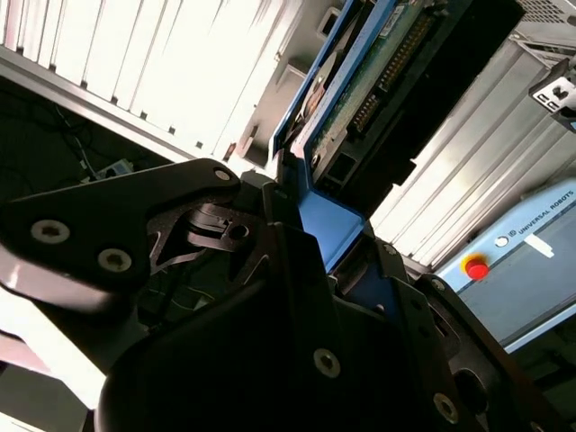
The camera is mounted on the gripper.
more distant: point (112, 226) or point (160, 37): point (160, 37)
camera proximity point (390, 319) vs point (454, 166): point (390, 319)
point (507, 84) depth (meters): 0.43
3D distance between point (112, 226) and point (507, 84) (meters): 0.49
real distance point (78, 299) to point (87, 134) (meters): 1.51
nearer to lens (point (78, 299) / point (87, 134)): point (78, 299)
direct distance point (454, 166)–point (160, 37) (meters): 0.41
